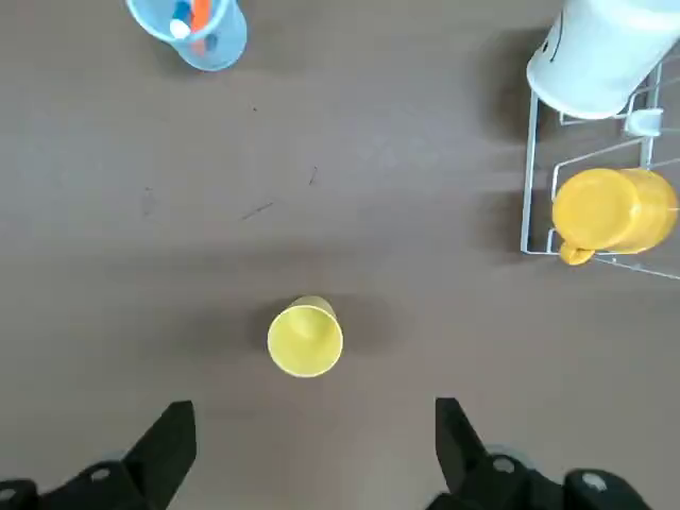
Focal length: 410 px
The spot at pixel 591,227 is 148 mm above the table.
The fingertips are 335 mm off the table.
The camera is 481 mm above the table.
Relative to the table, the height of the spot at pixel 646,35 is 163 mm.
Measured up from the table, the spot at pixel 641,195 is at 165 mm.
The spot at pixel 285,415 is 0 mm above the table.
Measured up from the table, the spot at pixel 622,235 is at 165 mm.
